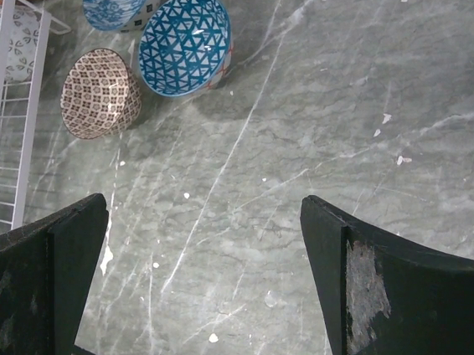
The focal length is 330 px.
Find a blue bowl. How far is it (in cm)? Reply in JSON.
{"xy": [186, 42], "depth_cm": 40.0}
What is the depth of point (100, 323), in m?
0.429
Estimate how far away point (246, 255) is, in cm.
34.9
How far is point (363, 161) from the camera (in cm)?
30.8
